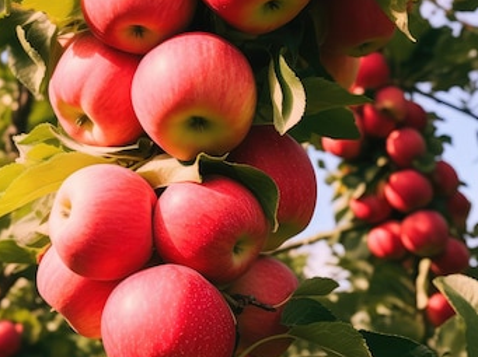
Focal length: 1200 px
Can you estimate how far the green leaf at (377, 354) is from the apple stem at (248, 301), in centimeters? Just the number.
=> 8.3
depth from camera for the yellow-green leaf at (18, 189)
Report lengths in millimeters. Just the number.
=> 735
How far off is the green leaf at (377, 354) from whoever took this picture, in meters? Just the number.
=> 0.716
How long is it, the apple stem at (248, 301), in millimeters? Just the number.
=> 34
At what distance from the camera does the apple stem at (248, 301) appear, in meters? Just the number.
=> 0.725
